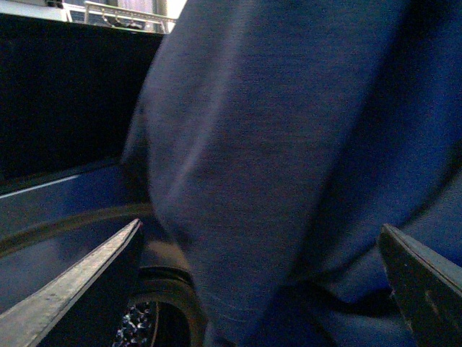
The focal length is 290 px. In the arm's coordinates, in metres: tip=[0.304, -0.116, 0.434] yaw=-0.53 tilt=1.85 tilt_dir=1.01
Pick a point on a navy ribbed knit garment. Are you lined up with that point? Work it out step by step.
Navy ribbed knit garment: pixel (288, 144)
Going straight down, the gripper lands at: (259, 230)
Error right in the picture ≈ 0.011 m
Error up in the picture ≈ -0.003 m
Picture right, in the arm's axes = (cos(yaw), sin(yaw)) = (cos(-0.53), sin(-0.53)) = (0.863, -0.506)
Picture up, in the arm's axes = (-sin(yaw), cos(yaw)) = (0.506, 0.863)
Move = error right × picture right + error up × picture up = 0.011 × (0.863, -0.506) + (-0.003) × (0.506, 0.863) = (0.008, -0.008) m
Target = tip + move = (0.304, -0.116) + (0.008, -0.008) = (0.312, -0.124) m
Distance to move = √(0.008² + (-0.008)²) = 0.011 m
Lined up (within 0.02 m)? 0.011 < 0.02, so yes
